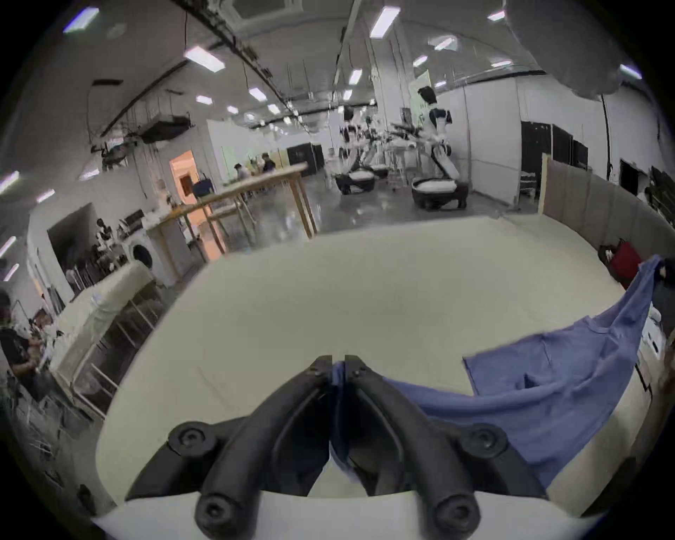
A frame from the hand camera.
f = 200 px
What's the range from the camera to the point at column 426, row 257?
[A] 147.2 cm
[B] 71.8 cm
B

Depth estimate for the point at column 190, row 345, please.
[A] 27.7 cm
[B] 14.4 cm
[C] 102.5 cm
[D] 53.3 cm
D

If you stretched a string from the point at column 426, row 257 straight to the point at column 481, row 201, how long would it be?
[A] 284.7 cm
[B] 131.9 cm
A

